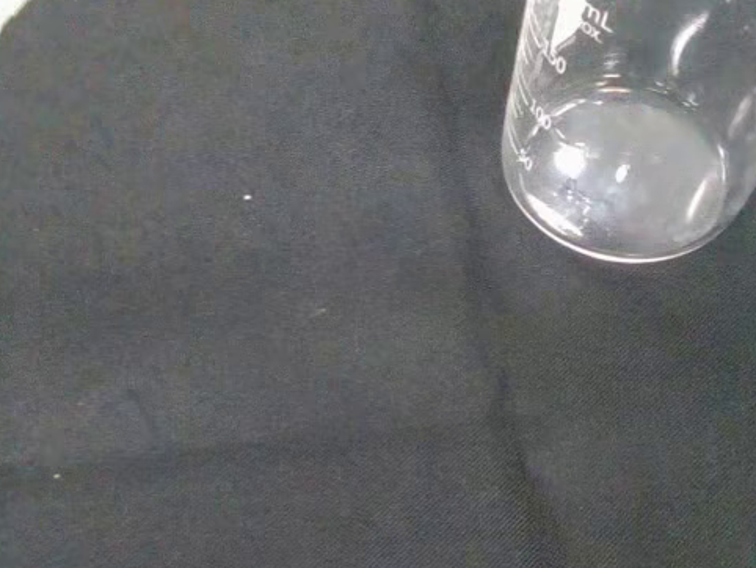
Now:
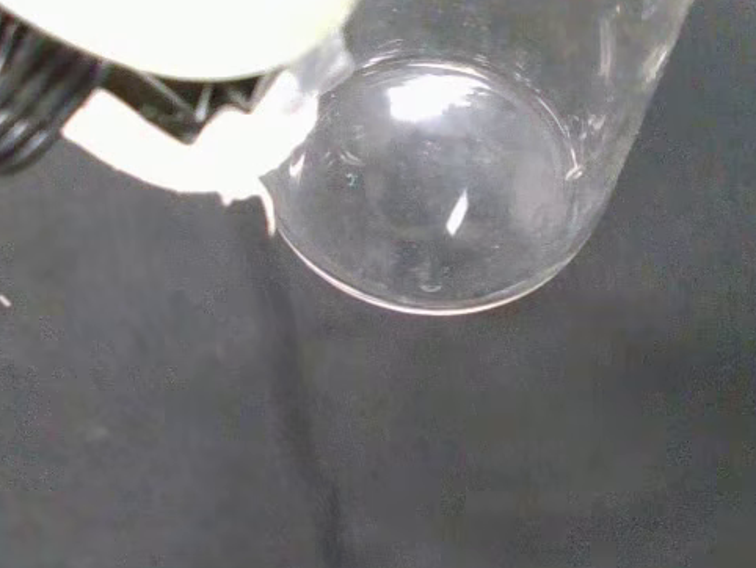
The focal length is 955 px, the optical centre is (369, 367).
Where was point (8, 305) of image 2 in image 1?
[250, 201]
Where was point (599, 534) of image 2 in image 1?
[724, 427]
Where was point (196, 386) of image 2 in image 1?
[396, 279]
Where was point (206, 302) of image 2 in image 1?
[406, 208]
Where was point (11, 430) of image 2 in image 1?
[253, 303]
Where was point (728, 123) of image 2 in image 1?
out of view
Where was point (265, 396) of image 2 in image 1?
[451, 291]
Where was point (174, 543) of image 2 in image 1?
[375, 402]
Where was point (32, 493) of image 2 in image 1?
[269, 353]
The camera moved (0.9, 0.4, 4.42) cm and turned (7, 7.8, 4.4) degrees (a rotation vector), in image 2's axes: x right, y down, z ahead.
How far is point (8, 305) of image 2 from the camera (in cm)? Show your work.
Same point in image 1: (250, 201)
Lens distortion: small
Corrected for the turn = (250, 201) rotated by (-7, -7.8, -4.4) degrees = (109, 331)
Parallax in x = 109 − 8 = 101 px
Pixels from centre = 109 − 369 = -260 px
Depth = (focal length × move right − pixels from centre × move ahead) / parallax = (955 × 0.9 − (-260) × 4.42) / 101 = (859.5 − (-1149.2)) / 101 = 2008.7 / 101 = 19.9 cm
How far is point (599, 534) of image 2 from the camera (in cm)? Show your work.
Same point in image 1: (724, 427)
Lens distortion: small
Corrected for the turn = (724, 427) rotated by (-7, -7.8, -4.4) degrees = (594, 519)
Parallax in y = 519 − 534 = -15 px
Pixels from centre = 519 − 367 = 152 px
Depth = (focal length × move down − pixels from centre × move ahead) / parallax = (955 × 0.4 − 152 × 4.42) / (-15) = (382 − 671.84) / (-15) = -289.84 / (-15) = 19.3 cm
